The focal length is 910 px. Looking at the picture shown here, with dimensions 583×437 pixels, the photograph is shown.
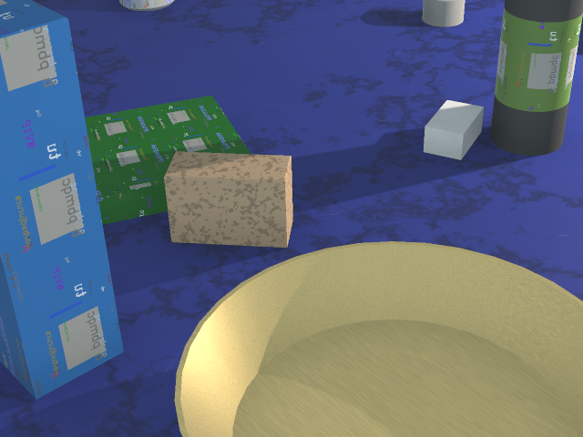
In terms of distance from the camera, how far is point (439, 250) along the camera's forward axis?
566 mm

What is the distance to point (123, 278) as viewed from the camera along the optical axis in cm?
62.2

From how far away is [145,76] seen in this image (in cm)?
90.2

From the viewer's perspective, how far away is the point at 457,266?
0.563 meters

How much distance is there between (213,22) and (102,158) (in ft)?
1.170

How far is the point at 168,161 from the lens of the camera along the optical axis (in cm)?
70.7

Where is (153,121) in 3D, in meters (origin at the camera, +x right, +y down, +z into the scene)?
(-0.116, -0.081, 0.765)

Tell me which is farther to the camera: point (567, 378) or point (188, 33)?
point (188, 33)

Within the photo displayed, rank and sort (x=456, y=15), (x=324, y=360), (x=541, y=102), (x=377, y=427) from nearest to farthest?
(x=377, y=427), (x=324, y=360), (x=541, y=102), (x=456, y=15)

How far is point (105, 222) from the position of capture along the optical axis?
679mm

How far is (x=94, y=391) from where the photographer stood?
0.530 m

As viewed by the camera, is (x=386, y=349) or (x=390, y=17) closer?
(x=386, y=349)

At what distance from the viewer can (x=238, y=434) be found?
1.622 feet

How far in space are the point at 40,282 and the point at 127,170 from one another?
21.5cm

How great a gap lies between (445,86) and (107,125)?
32.2 cm

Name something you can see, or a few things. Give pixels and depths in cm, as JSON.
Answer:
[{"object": "box", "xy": [230, 198], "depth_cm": 63.0}]

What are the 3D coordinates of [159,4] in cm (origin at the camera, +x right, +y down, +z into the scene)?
(-15.2, -24.7, 105.0)

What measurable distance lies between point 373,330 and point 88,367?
17.4 centimetres
